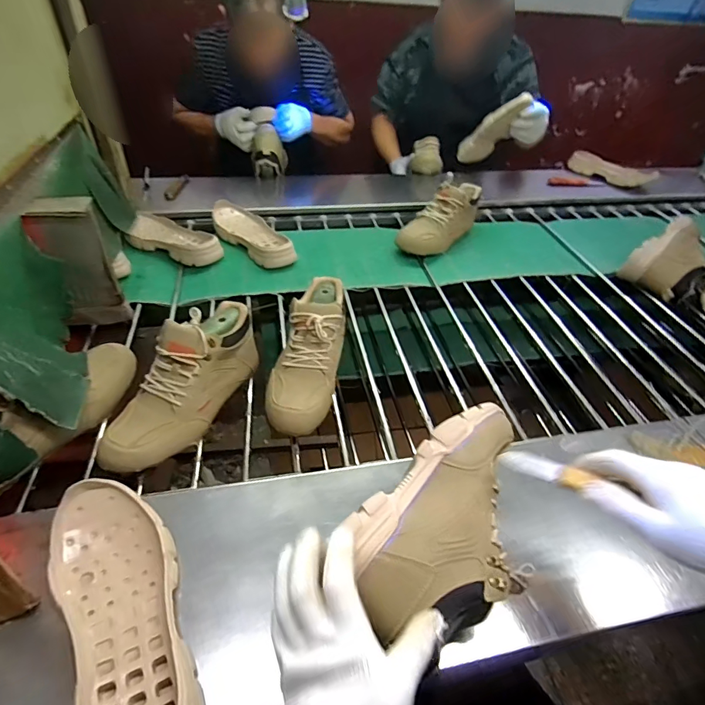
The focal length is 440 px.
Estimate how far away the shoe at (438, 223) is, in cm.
107.1
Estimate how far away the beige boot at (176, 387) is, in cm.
63.2
